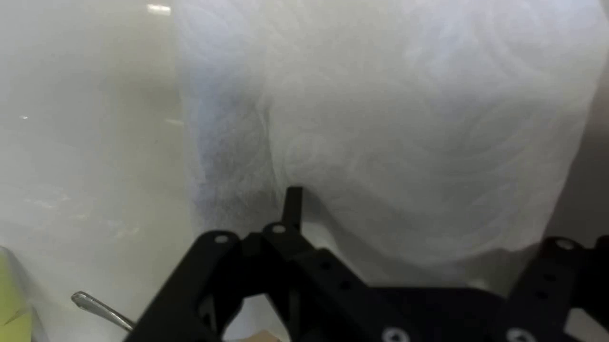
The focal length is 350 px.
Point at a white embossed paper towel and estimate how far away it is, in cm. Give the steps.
Position in the image: (404, 118)
Edges: (187, 146), (579, 146)
Size in the image = 579 - 187 = 392 px
True size: about 16.4 cm
Distance from the camera = focal length * true size / size in the image = 350 * 16.4 / 392 = 14.6 cm
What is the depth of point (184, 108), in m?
0.16
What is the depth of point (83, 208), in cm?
22.5
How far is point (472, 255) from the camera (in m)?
0.13
